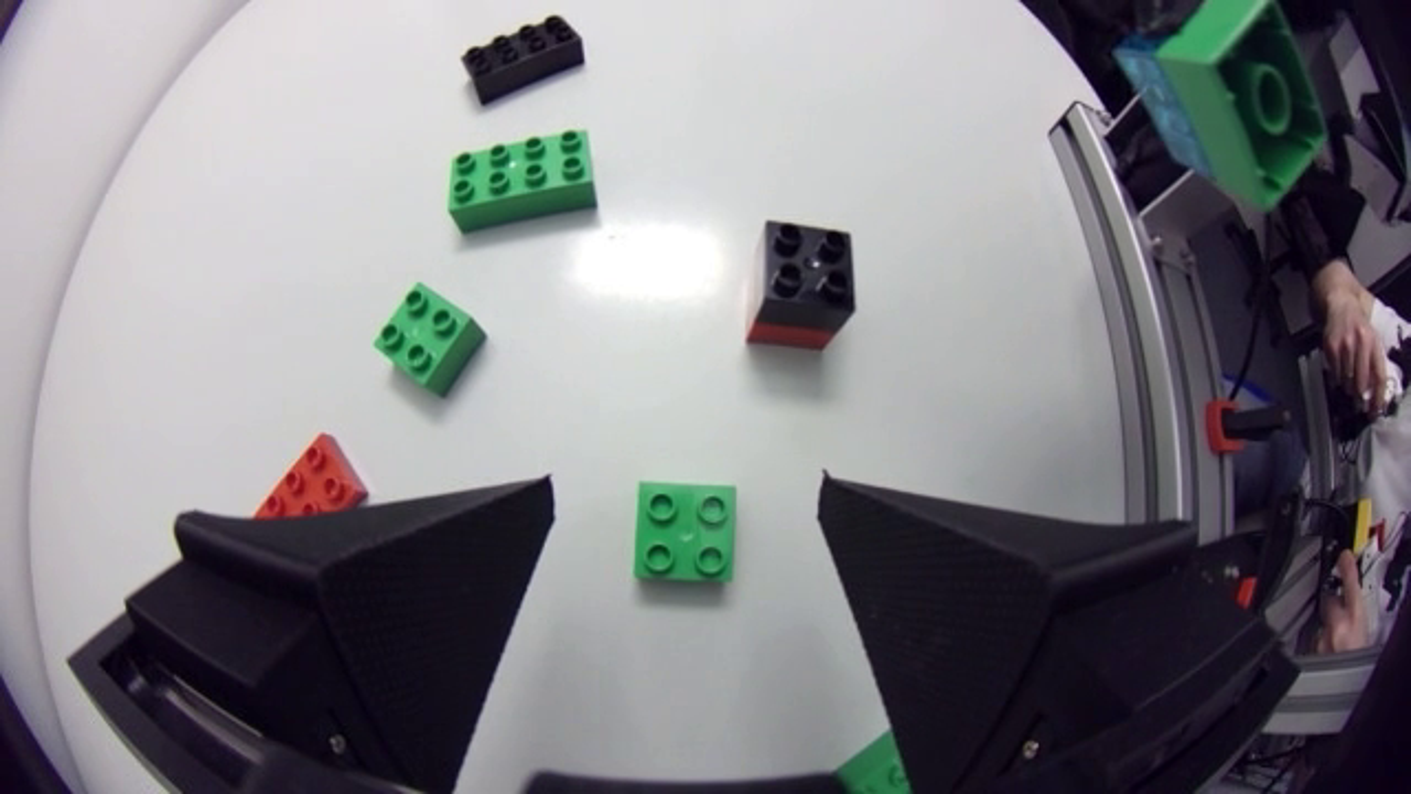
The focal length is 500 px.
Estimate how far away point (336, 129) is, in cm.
22.8
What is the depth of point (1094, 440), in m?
0.185
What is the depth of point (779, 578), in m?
0.165
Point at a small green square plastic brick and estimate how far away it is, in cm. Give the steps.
Pixel: (686, 532)
Opposite edges: (636, 529), (736, 534)
Span in pixels = sqrt((736 - 636)^2 + (534 - 529)^2) = 100 px
Actual span: about 3.2 cm
Depth = focal length * actual span / span in pixels = 500 * 3.2 / 100 = 16.0 cm
